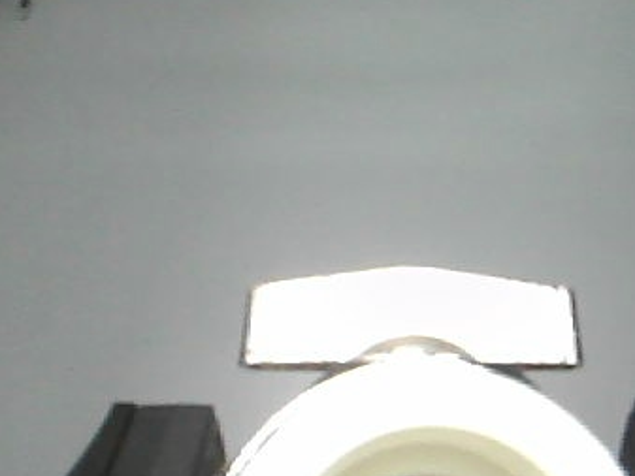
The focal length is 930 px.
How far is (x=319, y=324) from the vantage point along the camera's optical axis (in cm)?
23.4

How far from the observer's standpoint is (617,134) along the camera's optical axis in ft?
5.514

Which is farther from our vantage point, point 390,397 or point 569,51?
point 569,51

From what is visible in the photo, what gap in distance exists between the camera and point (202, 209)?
1656 millimetres

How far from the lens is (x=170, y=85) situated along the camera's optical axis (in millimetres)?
1891

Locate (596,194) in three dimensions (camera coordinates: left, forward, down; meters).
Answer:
(-0.486, 1.587, -0.076)

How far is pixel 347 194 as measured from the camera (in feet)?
5.398

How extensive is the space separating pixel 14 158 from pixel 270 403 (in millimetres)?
741

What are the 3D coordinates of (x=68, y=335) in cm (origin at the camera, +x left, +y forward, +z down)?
(38.2, 150.8, 15.1)

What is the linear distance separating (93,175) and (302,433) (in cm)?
167.7

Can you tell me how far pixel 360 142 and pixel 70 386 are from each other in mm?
661

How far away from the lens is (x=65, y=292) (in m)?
1.568

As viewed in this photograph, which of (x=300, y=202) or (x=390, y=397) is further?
(x=300, y=202)

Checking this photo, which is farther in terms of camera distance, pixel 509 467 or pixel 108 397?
pixel 108 397

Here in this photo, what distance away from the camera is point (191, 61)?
1935 millimetres

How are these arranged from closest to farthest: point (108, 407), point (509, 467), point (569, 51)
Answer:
point (509, 467) < point (108, 407) < point (569, 51)

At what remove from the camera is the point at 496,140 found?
170.0 cm

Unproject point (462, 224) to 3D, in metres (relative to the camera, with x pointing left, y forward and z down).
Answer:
(-0.247, 1.574, -0.022)

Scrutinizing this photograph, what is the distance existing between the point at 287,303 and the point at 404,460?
0.123 meters

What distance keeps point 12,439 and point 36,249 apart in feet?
1.178

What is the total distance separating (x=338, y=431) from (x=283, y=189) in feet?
5.123

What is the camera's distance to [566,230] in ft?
5.068

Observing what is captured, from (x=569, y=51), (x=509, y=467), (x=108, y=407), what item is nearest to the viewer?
(x=509, y=467)
